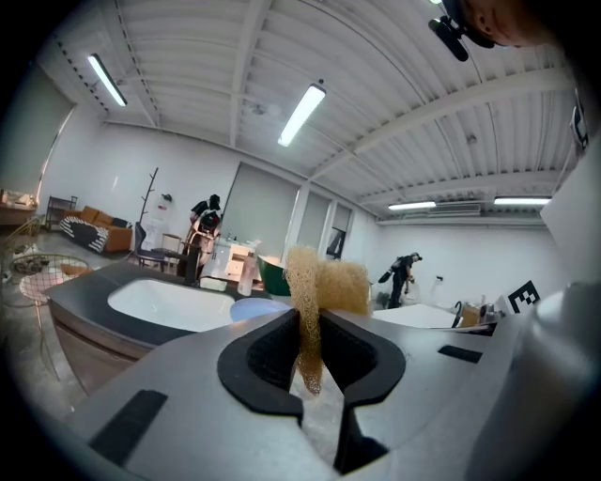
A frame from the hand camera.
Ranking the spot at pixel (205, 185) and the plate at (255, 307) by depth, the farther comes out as the spot at pixel (205, 185).
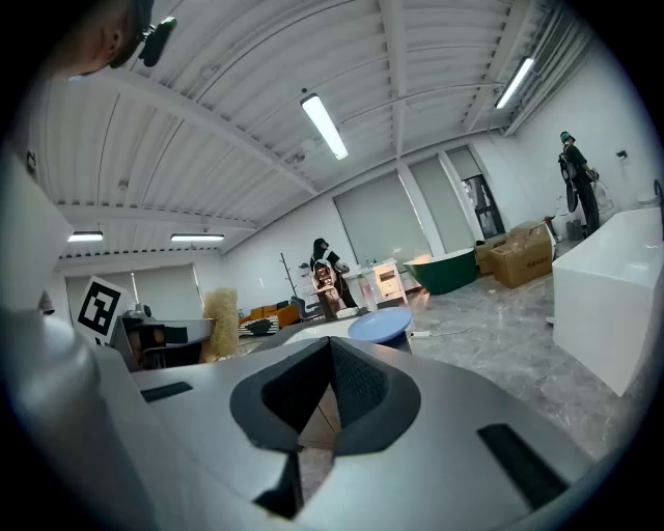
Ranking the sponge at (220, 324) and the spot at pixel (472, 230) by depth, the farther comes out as the spot at pixel (472, 230).
